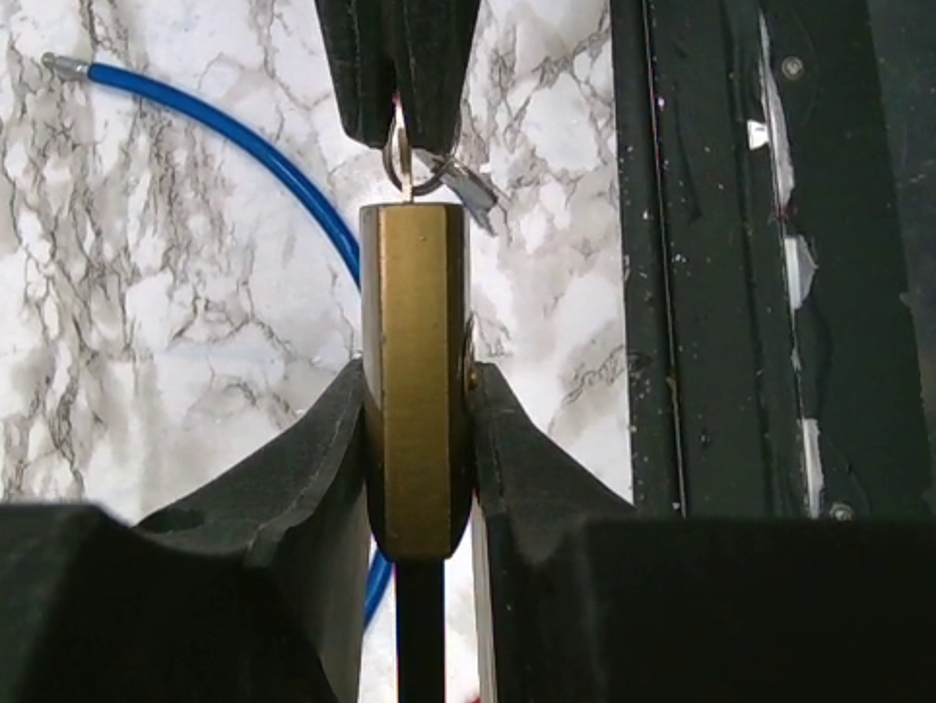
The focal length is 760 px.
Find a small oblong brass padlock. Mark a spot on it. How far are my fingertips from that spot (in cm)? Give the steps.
Where the fingertips would meet: pixel (426, 383), depth ≈ 14.9 cm
Small oblong brass padlock: pixel (412, 278), depth ≈ 9.2 cm
Ahead = object depth − fingertip depth = 9.2 − 14.9 = -5.7 cm
Right of the fingertips ≈ 0.1 cm
Down from the fingertips ≈ -2.0 cm
Total distance = √(ahead² + right² + down²) = √((-5.7)² + 0.1² + (-2.0)²) = 6.0 cm
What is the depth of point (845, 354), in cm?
39.6
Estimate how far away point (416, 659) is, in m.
0.101
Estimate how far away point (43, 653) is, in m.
0.037
